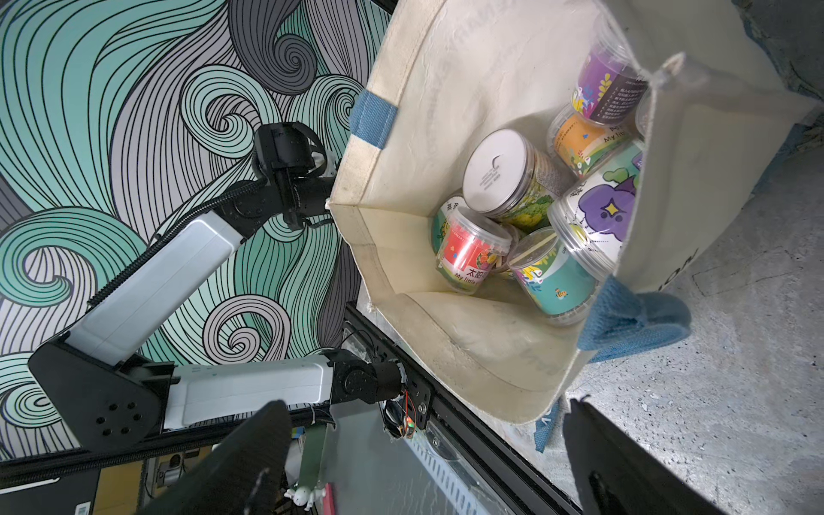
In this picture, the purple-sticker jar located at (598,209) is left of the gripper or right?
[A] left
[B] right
B

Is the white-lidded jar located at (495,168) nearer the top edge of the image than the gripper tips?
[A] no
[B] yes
B

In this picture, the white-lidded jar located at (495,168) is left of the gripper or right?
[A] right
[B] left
A

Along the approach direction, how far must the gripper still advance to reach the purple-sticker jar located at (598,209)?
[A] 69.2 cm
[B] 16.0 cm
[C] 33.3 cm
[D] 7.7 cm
B

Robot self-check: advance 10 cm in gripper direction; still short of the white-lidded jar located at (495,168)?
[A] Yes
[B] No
A

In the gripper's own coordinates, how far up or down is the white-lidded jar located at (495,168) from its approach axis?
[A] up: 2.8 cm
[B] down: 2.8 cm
A

